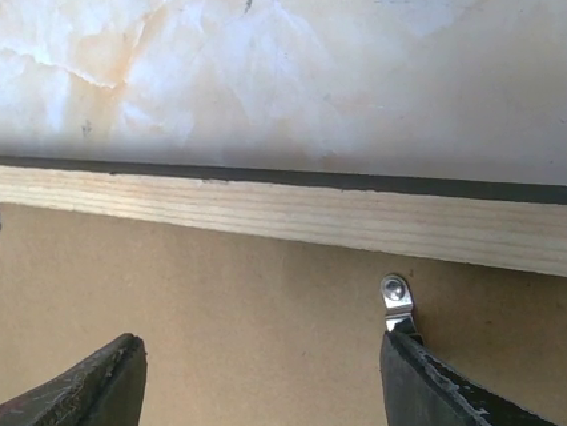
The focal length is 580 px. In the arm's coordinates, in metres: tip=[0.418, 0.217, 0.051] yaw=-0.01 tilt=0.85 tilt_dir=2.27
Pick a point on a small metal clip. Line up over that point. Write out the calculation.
Small metal clip: at (393, 285)
Spot straight below the gripper: (316, 317)
Gap right in the picture ~ 0.024 m
Gap up in the picture ~ 0.015 m
Picture right, in the arm's axes = (cos(yaw), sin(yaw)) = (cos(-0.01), sin(-0.01)) = (1.000, -0.010)
Picture up, in the arm's axes = (-sin(yaw), cos(yaw)) = (0.010, 1.000)
Move = gap right * picture right + gap up * picture up = 0.024 * (1.000, -0.010) + 0.015 * (0.010, 1.000) = (0.024, 0.015) m
Goal = tip + move = (0.418, 0.217) + (0.024, 0.015) = (0.442, 0.232) m
Distance to move = sqrt(0.024**2 + 0.015**2) = 0.028 m
Already lined up (within 0.02 m)? 0.028 >= 0.02, so no
